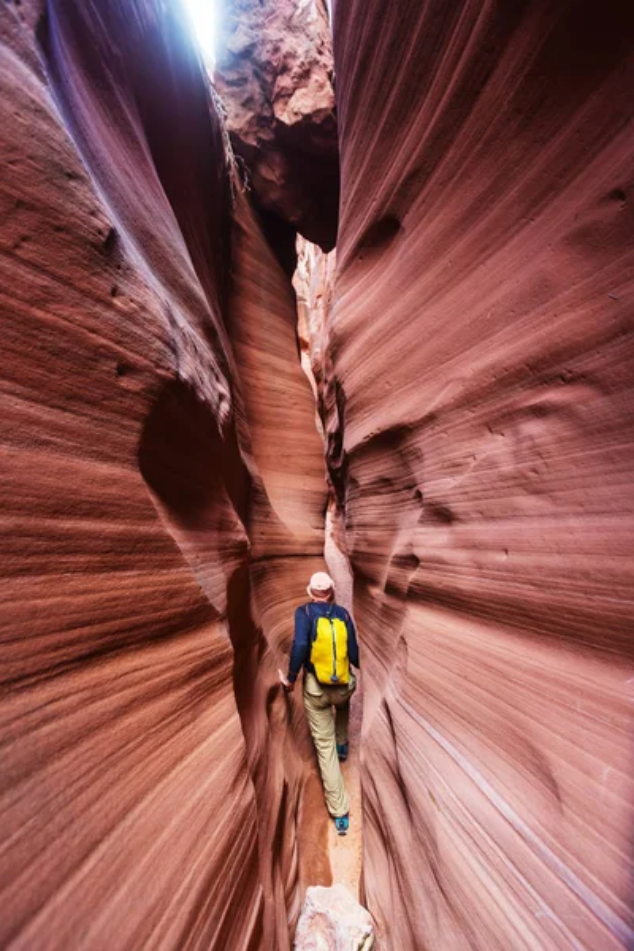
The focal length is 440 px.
Determine the length of the hiker. (Unit: m)

My estimate is 1.73 m.

What would the yellow backpack measure tip to tip, in m?

Somewhere around 0.45 m.

Guess the length of the khaki pant. (Unit: m)

close to 0.96 m

Estimate the hiker's real width, not how big it looks in the image. (Unit: m)

Roughly 0.48 m.

